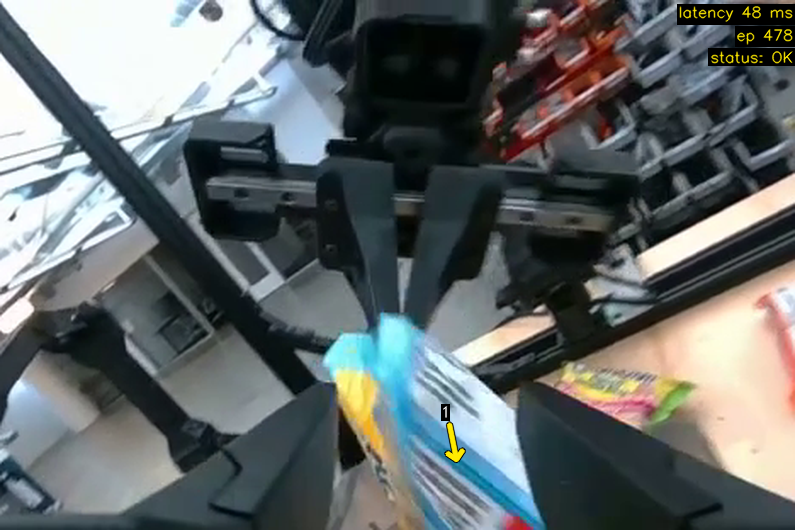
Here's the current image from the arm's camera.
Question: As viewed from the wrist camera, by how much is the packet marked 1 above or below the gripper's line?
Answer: The packet marked 1 is 0.032m down.

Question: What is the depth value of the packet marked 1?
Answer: 0.145m, roughly.

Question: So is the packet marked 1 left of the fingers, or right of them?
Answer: Right for the packet marked 1.

